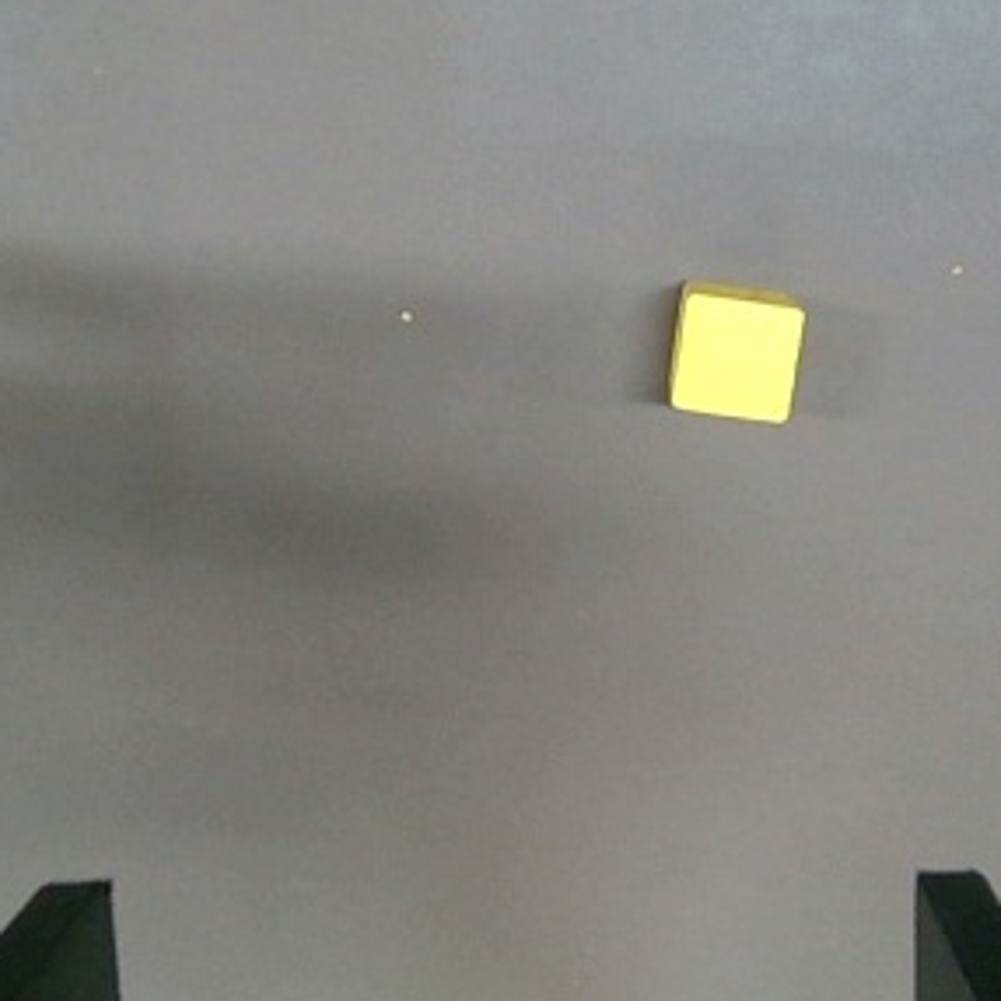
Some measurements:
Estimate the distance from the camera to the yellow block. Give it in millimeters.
570 mm
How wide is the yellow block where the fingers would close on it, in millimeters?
56 mm
